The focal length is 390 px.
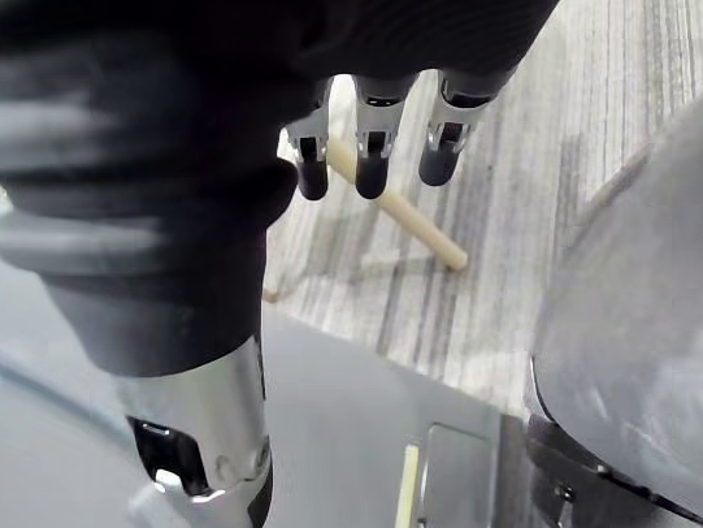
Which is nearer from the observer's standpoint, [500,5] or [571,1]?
[500,5]

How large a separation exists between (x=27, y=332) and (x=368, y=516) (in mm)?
202

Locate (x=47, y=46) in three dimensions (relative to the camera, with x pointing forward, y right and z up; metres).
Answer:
(0.038, -0.030, 0.022)

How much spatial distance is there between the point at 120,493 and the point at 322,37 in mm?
171

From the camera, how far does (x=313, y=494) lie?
20.4 centimetres

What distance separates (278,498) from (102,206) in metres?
0.190

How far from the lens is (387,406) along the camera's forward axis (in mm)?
260

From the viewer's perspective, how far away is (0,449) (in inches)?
4.75

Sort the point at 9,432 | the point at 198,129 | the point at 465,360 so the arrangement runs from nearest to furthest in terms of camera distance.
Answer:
1. the point at 198,129
2. the point at 9,432
3. the point at 465,360

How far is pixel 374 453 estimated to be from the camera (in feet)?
0.791

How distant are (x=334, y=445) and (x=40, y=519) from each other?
138 millimetres

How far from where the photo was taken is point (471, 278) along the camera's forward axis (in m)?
0.490

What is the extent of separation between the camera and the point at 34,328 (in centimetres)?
13.6

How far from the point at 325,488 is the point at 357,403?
0.169 feet

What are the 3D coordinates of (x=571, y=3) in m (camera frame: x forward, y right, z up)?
(0.585, 0.308, 0.366)

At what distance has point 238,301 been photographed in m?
0.059

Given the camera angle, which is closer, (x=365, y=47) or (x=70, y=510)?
(x=365, y=47)

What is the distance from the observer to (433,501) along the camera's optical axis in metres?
0.271

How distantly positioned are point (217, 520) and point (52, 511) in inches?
4.15

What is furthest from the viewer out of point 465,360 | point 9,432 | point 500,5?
point 465,360

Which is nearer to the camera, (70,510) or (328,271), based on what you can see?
(70,510)

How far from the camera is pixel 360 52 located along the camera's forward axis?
0.064 m

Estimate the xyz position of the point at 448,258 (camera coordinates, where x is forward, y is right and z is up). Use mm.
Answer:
(505, 123, 7)
